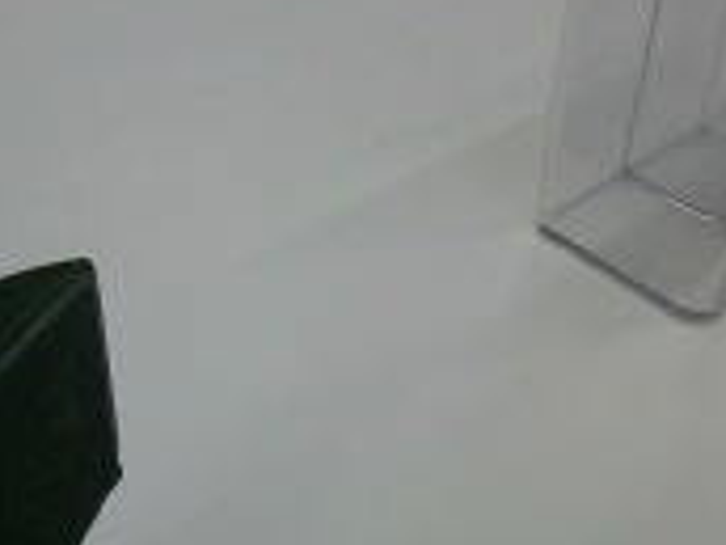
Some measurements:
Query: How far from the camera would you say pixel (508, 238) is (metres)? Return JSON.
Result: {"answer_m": 0.263}
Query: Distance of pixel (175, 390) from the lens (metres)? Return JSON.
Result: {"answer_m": 0.216}
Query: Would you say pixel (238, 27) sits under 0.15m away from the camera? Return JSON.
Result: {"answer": false}
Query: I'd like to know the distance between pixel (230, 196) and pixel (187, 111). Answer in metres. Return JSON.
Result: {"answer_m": 0.056}
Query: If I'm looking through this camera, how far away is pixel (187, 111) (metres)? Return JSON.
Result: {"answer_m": 0.323}
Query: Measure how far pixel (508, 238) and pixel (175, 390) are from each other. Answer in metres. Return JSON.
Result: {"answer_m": 0.105}
